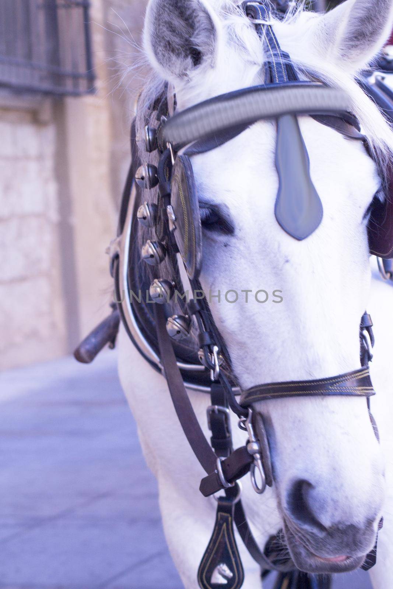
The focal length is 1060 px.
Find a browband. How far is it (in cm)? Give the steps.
Location: (250, 109)
Endpoints: (158, 131), (343, 92)
Apparent size = √((343 - 158)² + (131 - 92)²) = 189 px
Physical size ≈ 23.5 cm
Distance = focal length × physical size / apparent size = 1060 × 23.5 / 189 = 131.8 cm
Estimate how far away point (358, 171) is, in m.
1.292
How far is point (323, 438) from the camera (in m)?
1.199
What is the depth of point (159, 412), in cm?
166.0
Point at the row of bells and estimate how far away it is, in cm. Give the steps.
Location: (158, 249)
Endpoints: (145, 128), (202, 363)
Apparent size = √((202 - 145)² + (363 - 128)²) = 242 px
Physical size ≈ 33.4 cm
Distance = focal length × physical size / apparent size = 1060 × 33.4 / 242 = 146.3 cm
